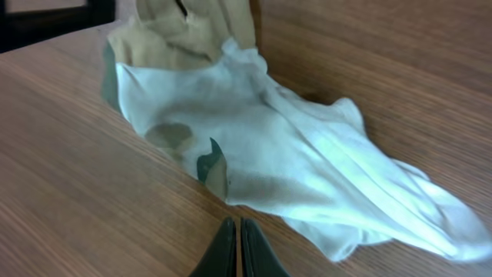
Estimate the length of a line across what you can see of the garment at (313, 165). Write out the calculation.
Real span ≈ 32.2 cm
Opposite edges: (111, 49), (476, 259)
Span in the image = √((476 - 111)² + (259 - 49)²) = 421 px
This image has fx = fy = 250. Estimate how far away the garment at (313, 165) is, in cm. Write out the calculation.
Depth = focal length · real span / span in the image = 250 · 32.2 / 421 = 19.1 cm
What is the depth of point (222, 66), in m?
0.203
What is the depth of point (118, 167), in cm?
23.7
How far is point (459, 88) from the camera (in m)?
0.167
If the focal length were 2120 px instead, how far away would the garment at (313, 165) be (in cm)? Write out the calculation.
Depth = focal length · real span / span in the image = 2120 · 32.2 / 421 = 162.1 cm
